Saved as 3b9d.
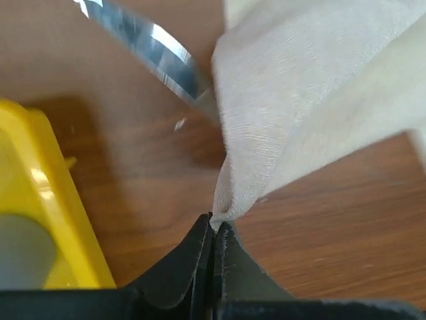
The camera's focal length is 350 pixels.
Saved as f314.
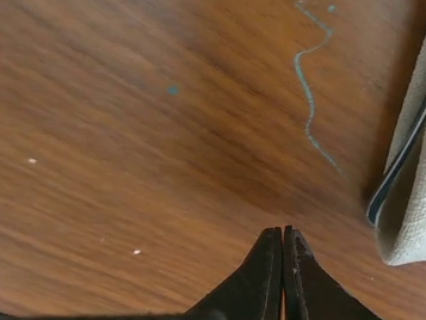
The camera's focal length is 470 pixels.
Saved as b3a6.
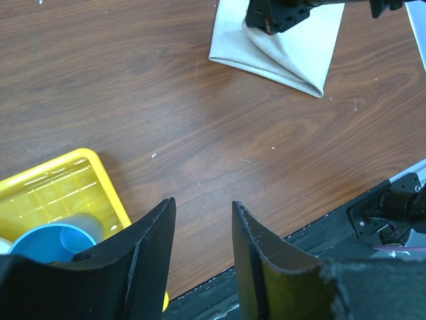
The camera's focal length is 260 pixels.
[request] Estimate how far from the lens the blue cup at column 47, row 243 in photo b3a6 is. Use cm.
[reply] 33.1 cm
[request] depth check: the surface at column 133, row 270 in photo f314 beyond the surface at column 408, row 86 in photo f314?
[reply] Yes
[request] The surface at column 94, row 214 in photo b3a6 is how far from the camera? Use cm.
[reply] 38.5 cm
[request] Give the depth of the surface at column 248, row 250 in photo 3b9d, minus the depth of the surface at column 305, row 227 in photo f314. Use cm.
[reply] 12.1 cm
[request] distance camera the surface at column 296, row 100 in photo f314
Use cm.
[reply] 13.3 cm
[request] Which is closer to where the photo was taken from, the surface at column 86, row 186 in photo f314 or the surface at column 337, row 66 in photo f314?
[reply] The surface at column 337, row 66 in photo f314
